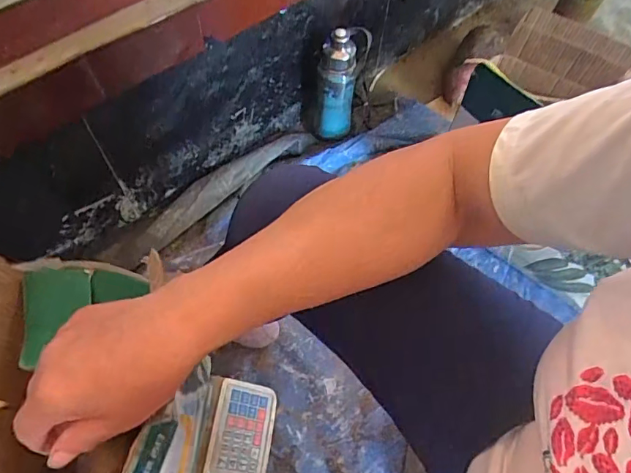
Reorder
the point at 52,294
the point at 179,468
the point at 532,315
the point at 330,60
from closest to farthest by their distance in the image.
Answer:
the point at 532,315
the point at 52,294
the point at 179,468
the point at 330,60

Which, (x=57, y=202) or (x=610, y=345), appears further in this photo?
(x=57, y=202)

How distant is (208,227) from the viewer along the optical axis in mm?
865

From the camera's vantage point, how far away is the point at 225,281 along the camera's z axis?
284 mm

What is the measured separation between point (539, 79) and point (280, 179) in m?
0.514

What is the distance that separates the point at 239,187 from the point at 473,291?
53.5 cm

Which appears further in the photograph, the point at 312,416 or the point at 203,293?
the point at 312,416

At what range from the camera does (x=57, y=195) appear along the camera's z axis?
709mm

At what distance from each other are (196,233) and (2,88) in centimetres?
40.6

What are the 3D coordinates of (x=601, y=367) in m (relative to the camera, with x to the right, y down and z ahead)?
(0.157, 0.072, 0.270)

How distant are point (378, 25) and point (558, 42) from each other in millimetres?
378

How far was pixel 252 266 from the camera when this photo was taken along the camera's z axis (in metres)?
0.290

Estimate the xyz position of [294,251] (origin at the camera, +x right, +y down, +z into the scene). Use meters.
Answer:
(-0.013, 0.009, 0.302)

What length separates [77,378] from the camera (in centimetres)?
26.8

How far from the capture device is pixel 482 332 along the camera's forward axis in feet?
1.492

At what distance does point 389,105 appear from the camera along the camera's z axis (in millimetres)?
993

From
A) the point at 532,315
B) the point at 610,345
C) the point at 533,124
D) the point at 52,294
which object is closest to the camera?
the point at 610,345

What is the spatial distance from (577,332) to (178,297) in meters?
0.237

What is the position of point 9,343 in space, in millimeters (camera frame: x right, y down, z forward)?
(-296, 103, 475)

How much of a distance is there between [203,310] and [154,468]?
0.526ft

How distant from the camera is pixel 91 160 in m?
0.696

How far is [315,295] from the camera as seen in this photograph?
0.315 metres
